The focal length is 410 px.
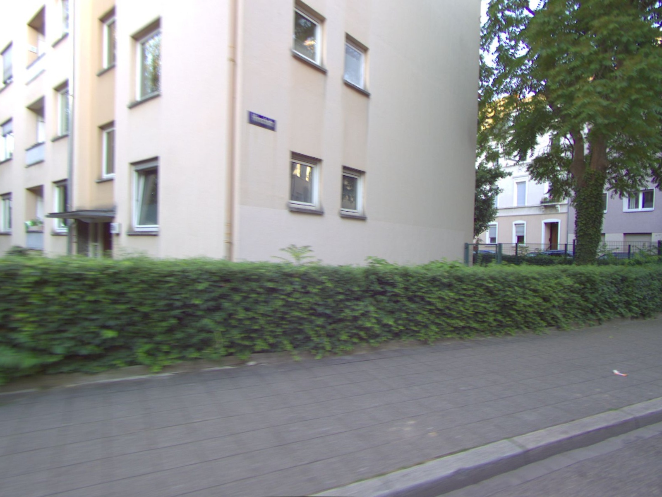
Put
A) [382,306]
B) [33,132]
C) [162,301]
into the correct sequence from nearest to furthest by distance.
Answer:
1. [162,301]
2. [382,306]
3. [33,132]

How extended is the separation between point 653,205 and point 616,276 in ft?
79.8

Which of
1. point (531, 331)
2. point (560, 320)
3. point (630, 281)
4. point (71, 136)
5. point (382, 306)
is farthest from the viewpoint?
point (71, 136)

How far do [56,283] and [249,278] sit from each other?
194 centimetres

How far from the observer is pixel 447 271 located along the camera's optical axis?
6.37 metres

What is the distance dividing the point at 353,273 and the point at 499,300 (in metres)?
2.94

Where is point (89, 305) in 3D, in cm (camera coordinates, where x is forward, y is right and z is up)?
(395, -241, -55)

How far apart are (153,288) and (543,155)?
18930 millimetres

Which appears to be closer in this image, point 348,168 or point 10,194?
point 348,168

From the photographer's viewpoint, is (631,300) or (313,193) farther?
(631,300)

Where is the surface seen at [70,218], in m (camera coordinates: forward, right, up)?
(11.19, -7.38, 0.82)

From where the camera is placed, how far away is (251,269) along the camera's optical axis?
4.77 metres

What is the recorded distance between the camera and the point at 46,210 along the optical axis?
40.7 feet

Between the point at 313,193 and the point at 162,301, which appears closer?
the point at 162,301

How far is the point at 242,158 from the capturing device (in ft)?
22.3

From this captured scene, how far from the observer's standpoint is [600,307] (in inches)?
332

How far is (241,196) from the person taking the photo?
22.2 feet

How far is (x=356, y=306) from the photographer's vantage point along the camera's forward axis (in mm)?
5517

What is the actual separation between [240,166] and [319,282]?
104 inches

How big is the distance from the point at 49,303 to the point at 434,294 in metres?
4.89

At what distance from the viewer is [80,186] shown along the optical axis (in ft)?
36.4

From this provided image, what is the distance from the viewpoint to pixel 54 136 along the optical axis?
11.8 metres

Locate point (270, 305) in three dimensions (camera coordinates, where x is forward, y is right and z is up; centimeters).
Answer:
(490, -74, -66)
